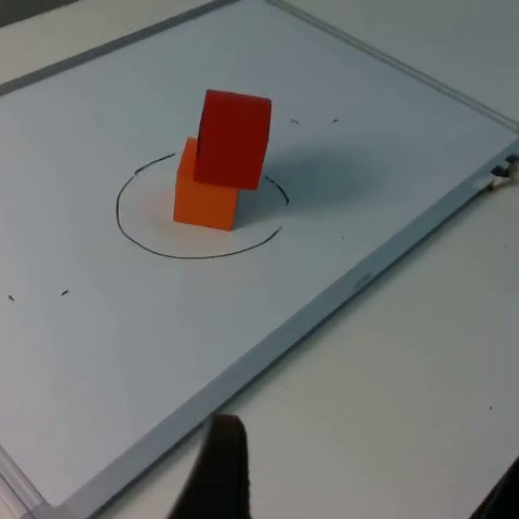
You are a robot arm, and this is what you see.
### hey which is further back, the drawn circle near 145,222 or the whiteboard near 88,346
The drawn circle.

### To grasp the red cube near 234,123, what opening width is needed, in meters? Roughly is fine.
0.05 meters.

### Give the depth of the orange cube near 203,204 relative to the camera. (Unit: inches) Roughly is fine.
21 inches.

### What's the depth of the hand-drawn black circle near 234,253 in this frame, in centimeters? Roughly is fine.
52 centimeters.

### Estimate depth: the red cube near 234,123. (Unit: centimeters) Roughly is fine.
48 centimeters.

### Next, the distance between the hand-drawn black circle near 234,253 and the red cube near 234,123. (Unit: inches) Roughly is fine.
4 inches.

